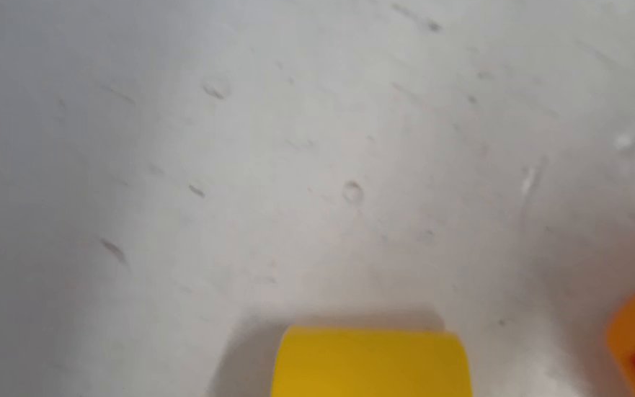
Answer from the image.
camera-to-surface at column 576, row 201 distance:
9 cm
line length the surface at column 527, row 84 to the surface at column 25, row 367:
11 cm
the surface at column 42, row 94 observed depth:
9 cm
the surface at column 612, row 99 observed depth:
9 cm
